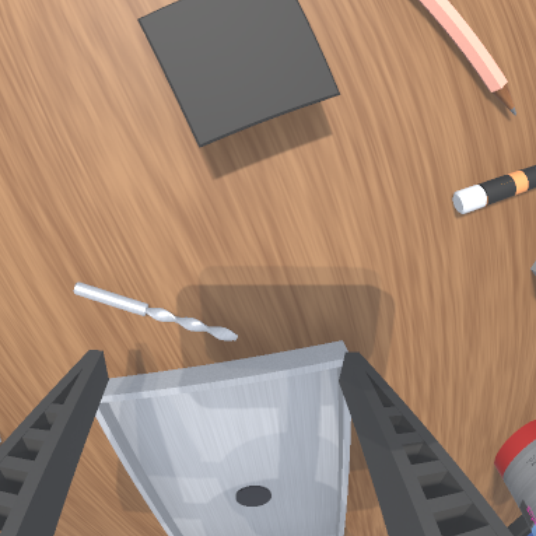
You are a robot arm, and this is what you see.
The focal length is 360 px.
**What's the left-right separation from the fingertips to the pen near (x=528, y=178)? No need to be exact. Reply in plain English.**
Roughly 12 centimeters right.

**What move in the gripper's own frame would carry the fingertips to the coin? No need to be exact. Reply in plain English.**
Move the gripper 2 centimeters right, 12 centimeters down and 3 centimeters forward.

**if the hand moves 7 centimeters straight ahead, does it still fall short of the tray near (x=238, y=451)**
no

